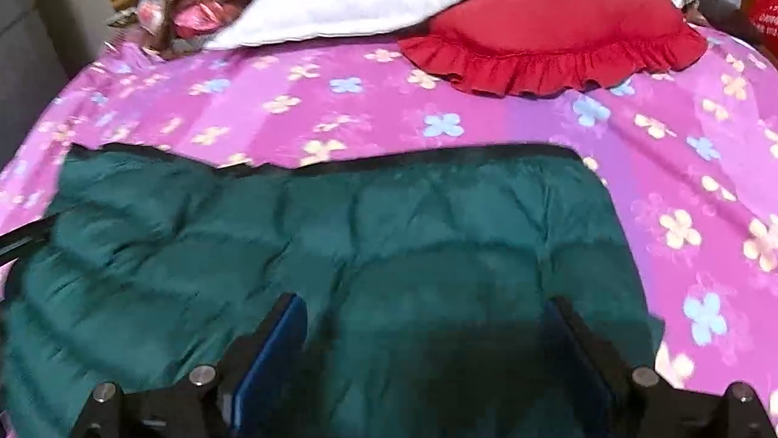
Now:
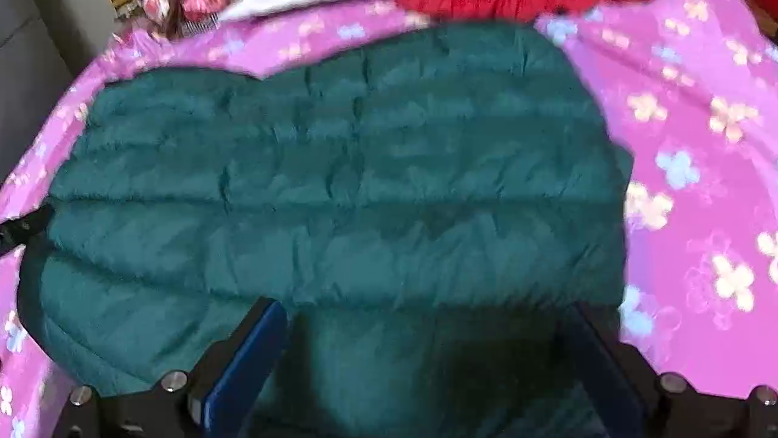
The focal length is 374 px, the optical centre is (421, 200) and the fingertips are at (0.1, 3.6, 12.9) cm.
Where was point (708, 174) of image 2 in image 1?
[736, 321]
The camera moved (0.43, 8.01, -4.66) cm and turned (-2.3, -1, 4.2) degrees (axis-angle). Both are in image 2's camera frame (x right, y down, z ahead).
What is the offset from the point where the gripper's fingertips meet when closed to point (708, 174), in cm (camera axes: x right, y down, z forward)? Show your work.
Match in image 1: (736, 321)
Lens distortion: too large to triangulate
Estimated depth ≈ 22.4 cm
Right of the camera ≈ 22.1 cm
Down from the camera ≈ -2.0 cm
Offset = (right, down, depth) - fingertips = (22.1, -2.0, 22.4) - (0.1, 3.6, 12.9) = (22.0, -5.6, 9.5) cm
Between the fingers? no
